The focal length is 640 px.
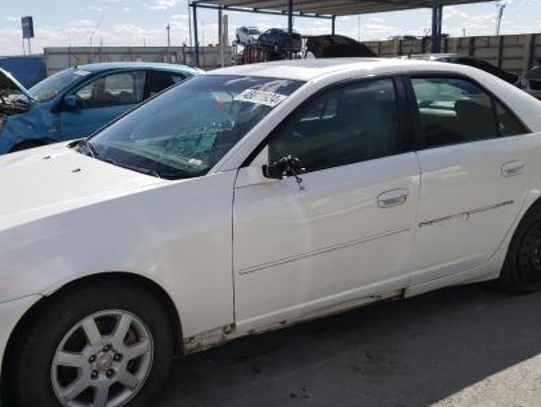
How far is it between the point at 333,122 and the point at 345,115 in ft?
0.33

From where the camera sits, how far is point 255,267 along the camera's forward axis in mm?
3070

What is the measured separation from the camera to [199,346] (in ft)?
10.0

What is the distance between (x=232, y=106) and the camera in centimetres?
351

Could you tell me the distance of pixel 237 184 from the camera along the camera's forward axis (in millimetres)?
3029

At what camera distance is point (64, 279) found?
2537mm

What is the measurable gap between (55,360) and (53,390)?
136 mm

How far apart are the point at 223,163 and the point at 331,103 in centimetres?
75

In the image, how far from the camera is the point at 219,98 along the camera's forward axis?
3670 mm

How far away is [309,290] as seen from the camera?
330cm

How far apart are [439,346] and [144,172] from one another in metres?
1.96

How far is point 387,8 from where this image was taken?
2367 cm

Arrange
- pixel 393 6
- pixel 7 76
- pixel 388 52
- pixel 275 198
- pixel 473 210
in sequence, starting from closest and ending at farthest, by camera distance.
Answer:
pixel 275 198, pixel 473 210, pixel 7 76, pixel 393 6, pixel 388 52

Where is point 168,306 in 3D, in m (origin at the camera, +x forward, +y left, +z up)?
(2.93, 0.47, -0.48)

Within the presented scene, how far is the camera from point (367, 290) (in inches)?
139

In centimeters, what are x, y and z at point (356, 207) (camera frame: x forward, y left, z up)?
(335, -44, -2)

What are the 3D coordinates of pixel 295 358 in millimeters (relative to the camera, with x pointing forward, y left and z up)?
(3576, -137, -866)

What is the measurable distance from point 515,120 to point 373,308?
148 centimetres

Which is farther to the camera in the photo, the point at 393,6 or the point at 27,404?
the point at 393,6

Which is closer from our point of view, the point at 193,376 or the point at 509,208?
the point at 193,376

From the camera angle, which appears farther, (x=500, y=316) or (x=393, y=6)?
(x=393, y=6)

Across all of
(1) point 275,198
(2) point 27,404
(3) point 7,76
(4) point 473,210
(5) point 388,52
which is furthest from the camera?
(5) point 388,52

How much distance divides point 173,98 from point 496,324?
2.43m
